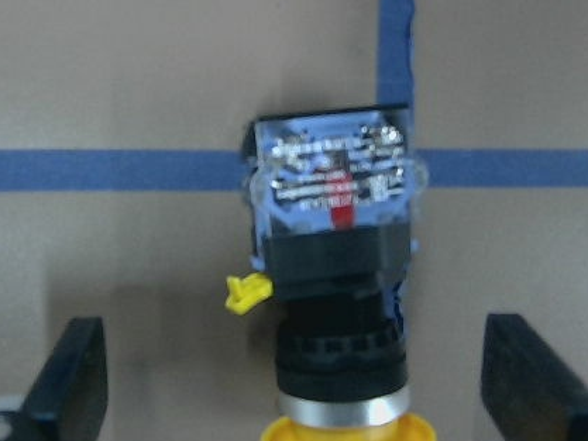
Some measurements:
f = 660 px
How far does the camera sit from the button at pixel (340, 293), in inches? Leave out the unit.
5.6

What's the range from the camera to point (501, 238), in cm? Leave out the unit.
17.7

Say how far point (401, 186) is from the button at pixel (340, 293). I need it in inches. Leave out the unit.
1.0

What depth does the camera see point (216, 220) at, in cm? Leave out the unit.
16.3

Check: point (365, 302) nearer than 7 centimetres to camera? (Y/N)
N.

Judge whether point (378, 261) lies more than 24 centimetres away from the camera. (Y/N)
N.

